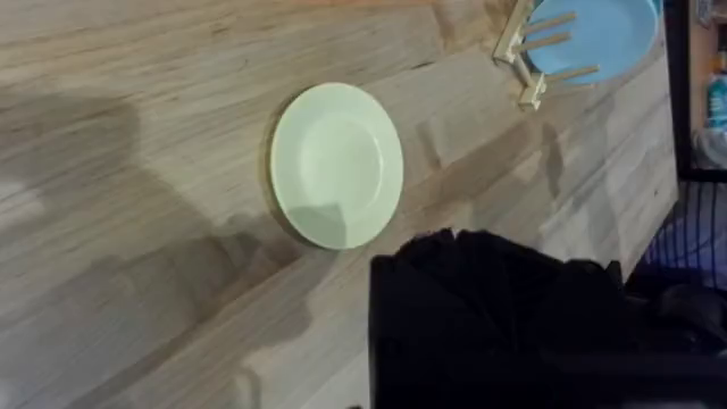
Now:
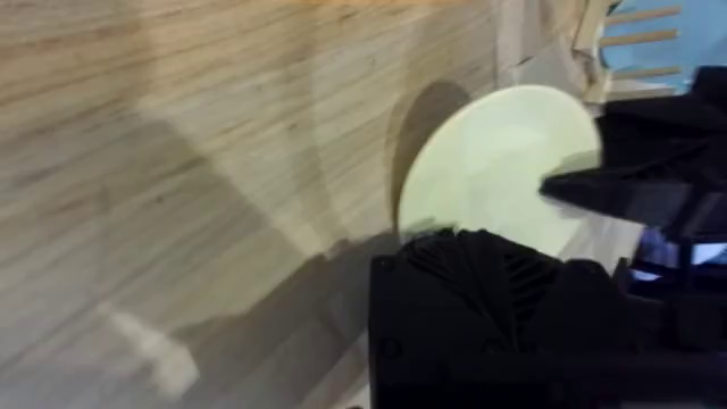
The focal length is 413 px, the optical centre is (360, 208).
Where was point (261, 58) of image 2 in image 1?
[148, 55]
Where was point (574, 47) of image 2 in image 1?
[493, 55]
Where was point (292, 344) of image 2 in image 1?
[181, 248]
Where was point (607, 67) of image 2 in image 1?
[538, 72]
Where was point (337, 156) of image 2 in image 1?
[216, 122]
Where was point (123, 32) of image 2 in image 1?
[51, 38]
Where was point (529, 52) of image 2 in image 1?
[429, 59]
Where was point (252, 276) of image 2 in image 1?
[144, 193]
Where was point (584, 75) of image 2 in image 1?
[515, 79]
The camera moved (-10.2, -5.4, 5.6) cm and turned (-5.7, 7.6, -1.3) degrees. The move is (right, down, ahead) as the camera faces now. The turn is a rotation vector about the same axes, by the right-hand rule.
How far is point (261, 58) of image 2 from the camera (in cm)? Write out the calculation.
In image 1: (148, 55)
Lens distortion: small
With the camera's turn undone = (148, 55) rotated by (5.7, -7.6, 1.3) degrees = (66, -16)
Disparity in x = 66 - 261 = -195 px
Pixels from centre = 66 - 360 = -294 px
Depth = (focal length * move right - pixels from centre * move ahead) / disparity = (413 * (-10.2) - (-294) * 5.6) / (-195) = (-4212.6 - (-1646.4)) / (-195) = -2566.2 / (-195) = 13.2 cm
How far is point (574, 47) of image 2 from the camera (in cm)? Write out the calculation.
In image 1: (493, 55)
Lens distortion: small
With the camera's turn undone = (493, 55) rotated by (5.7, -7.6, 1.3) degrees = (443, 15)
Disparity in x = 443 - 574 = -131 px
Pixels from centre = 443 - 360 = 83 px
Depth = (focal length * move right - pixels from centre * move ahead) / disparity = (413 * (-10.2) - 83 * 5.6) / (-131) = (-4212.6 - 464.8) / (-131) = -4677.4 / (-131) = 35.7 cm
